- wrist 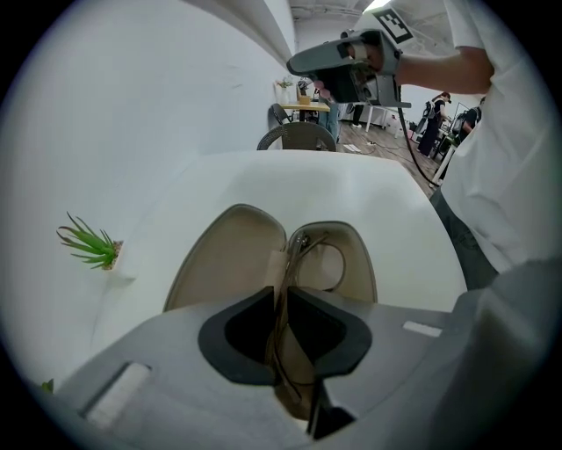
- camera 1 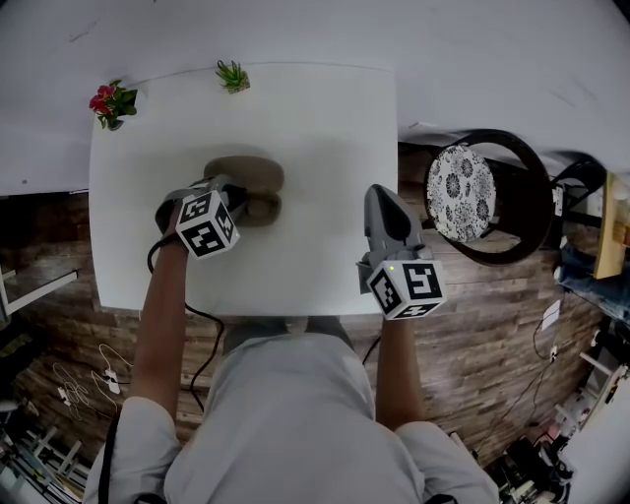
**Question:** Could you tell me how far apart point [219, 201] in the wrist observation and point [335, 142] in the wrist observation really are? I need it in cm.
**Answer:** About 84.0 cm

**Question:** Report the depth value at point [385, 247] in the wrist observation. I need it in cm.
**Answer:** About 14.7 cm

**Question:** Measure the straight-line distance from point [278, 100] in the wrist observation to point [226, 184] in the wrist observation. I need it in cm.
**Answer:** About 158.8 cm

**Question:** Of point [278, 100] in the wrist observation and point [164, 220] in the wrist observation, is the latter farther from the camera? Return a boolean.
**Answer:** False

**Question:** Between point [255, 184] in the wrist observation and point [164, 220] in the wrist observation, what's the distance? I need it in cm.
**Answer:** About 19.7 cm

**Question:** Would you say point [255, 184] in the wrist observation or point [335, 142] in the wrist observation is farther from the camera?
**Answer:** Point [335, 142] in the wrist observation

